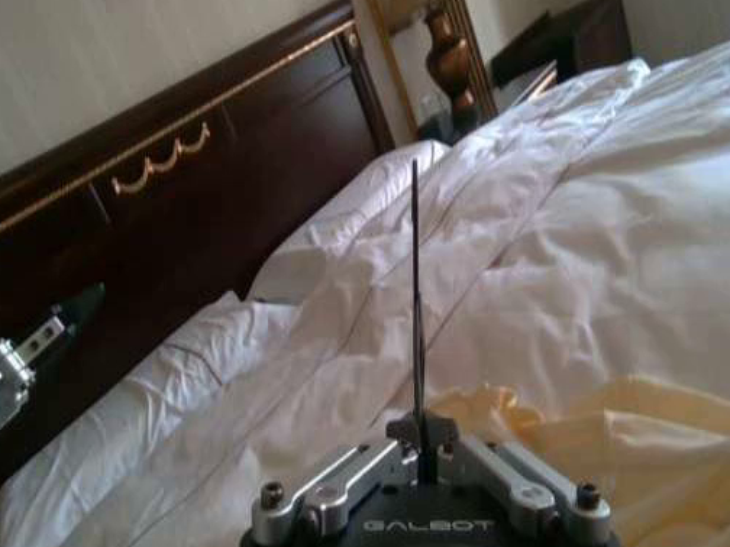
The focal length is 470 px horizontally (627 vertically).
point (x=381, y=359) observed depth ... 80 cm
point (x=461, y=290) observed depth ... 88 cm
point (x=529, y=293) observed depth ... 76 cm
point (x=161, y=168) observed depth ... 157 cm
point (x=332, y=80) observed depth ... 202 cm
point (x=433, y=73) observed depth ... 222 cm
